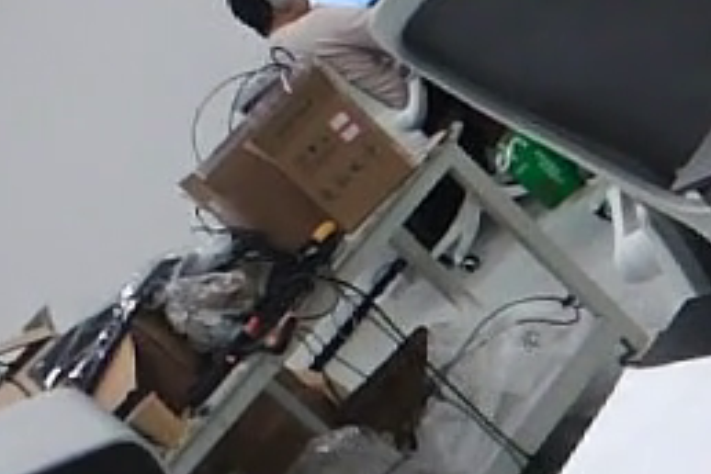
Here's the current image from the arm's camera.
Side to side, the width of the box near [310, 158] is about 0.26 metres.
